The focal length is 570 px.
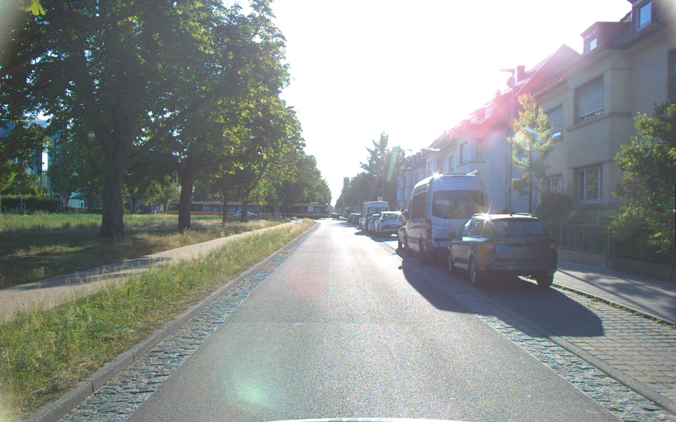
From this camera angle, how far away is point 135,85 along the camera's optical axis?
60.8 ft

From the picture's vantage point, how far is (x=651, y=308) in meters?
8.81

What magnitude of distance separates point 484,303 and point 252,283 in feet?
16.3

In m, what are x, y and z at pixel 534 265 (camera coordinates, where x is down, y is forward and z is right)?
(1.09, 11.21, 3.77)

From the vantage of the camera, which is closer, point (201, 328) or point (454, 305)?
point (201, 328)

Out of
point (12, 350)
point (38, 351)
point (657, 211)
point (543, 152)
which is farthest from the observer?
point (543, 152)

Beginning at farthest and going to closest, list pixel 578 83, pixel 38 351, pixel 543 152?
pixel 543 152
pixel 578 83
pixel 38 351

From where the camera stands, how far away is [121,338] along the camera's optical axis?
20.8 ft

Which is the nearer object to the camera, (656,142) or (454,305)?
(454,305)

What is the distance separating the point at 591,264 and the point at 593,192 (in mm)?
9130

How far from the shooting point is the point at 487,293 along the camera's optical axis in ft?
35.6

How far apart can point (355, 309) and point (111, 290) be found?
382 centimetres

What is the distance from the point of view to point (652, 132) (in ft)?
43.4

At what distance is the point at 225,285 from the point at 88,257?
5.67 metres

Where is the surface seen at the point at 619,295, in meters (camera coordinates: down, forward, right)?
(1.48, 9.97, 4.84)

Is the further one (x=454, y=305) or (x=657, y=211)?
(x=657, y=211)

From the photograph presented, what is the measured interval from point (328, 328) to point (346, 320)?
1.72 feet

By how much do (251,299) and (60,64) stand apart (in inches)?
525

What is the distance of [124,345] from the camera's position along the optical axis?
19.8 ft

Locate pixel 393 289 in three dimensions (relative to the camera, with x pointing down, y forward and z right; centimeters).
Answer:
(154, 1114, 98)

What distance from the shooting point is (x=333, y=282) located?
12.1 m

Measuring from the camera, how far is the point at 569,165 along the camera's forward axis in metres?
23.2

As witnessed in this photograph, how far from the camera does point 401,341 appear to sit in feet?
21.8
